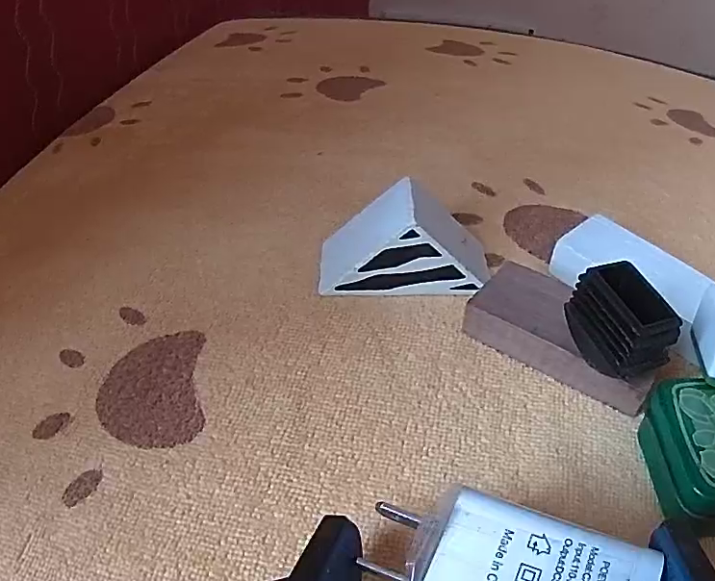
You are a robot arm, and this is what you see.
The point at 277,554 has a depth from the camera of 12.8 cm.
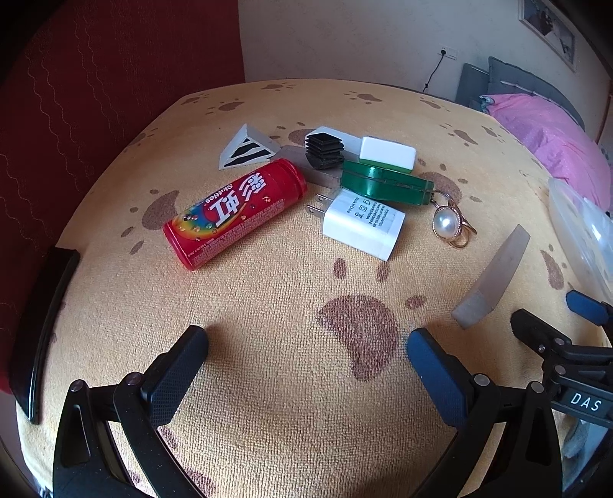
The point at 299,352 has a depth from the camera of 10.7 cm.
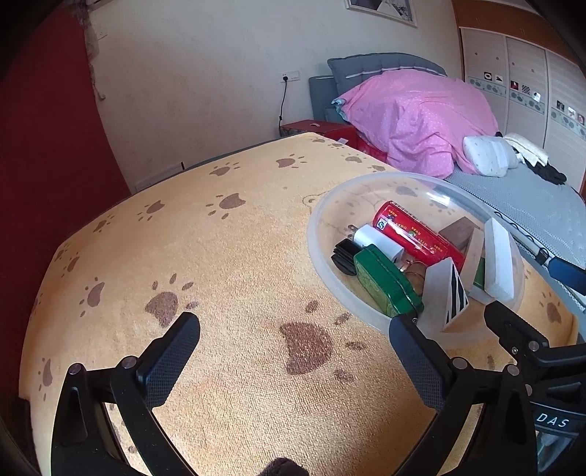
The point at 114,196 has a depth from the camera of 96.9 cm.
